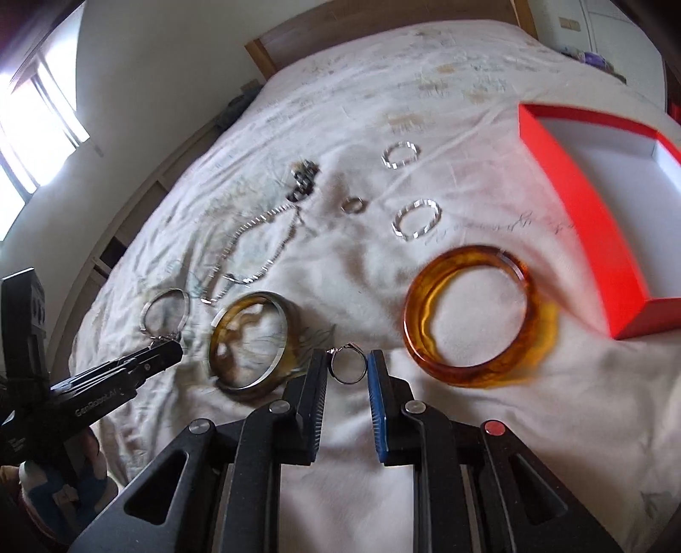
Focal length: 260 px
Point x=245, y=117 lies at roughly 1045mm from the camera.
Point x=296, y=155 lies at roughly 337mm from the camera.
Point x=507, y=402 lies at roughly 91mm from the camera.
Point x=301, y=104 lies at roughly 559mm from the camera.
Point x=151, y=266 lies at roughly 379mm from the camera.
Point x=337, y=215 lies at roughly 225mm from the camera.
